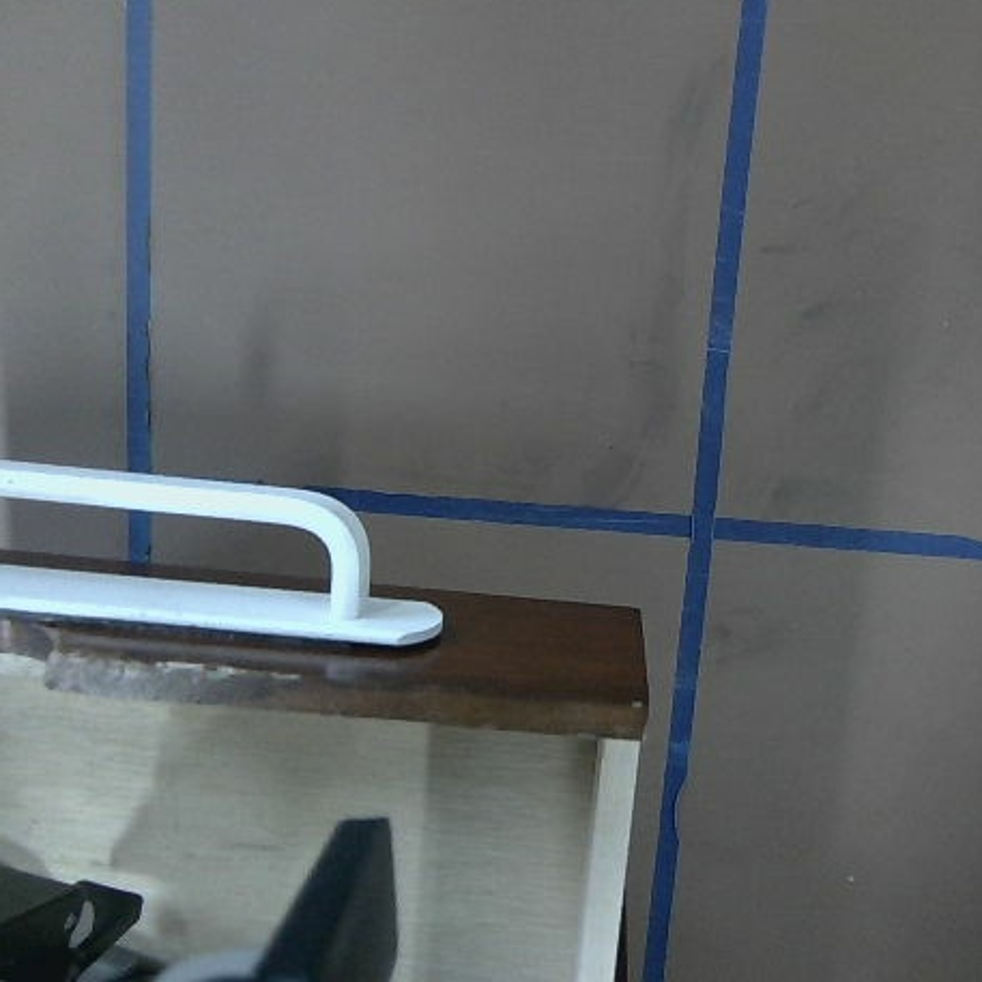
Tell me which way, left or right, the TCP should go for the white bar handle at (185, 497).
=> left
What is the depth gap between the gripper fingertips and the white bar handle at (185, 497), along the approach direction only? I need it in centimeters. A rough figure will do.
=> 12 centimeters
